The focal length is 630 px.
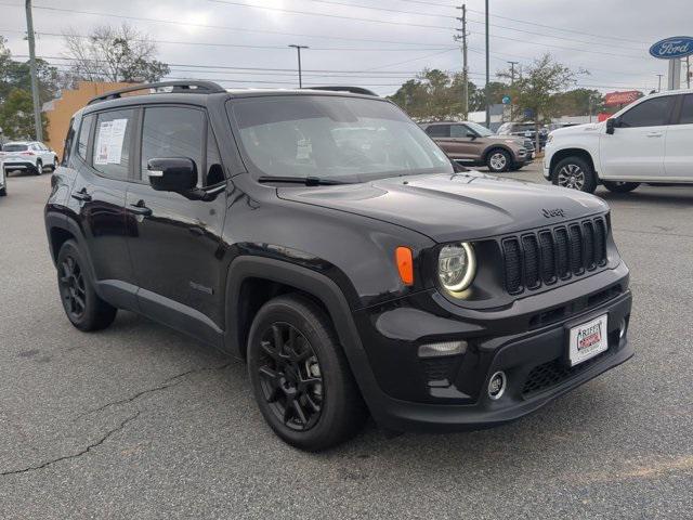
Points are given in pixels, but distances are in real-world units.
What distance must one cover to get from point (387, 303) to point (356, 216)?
1.43 ft

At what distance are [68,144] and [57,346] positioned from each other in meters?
1.66

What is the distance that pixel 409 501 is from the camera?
2.65 meters

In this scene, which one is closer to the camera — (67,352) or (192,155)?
(192,155)

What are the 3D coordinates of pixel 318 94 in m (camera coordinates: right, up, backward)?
(-0.18, 1.07, -4.07)

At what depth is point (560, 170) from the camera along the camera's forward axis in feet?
39.8

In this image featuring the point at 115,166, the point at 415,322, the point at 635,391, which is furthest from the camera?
the point at 115,166

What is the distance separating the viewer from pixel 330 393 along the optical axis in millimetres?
2824

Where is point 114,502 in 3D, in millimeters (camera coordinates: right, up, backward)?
(-1005, -1047, -2727)

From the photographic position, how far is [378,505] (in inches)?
104

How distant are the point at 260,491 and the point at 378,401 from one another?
663 millimetres

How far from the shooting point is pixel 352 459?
2.99 metres

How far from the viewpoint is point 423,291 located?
2562 millimetres

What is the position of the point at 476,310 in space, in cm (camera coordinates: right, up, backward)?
(53, -21, -257)

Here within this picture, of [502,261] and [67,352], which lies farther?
[67,352]

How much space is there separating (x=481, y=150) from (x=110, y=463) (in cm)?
1767

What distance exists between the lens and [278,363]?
3.14 m

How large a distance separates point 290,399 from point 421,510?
849 mm

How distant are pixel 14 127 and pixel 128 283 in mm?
50486

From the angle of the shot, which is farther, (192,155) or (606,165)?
(606,165)

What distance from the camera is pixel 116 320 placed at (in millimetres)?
5430

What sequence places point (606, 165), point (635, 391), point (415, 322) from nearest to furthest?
1. point (415, 322)
2. point (635, 391)
3. point (606, 165)

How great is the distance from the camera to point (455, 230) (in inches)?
104
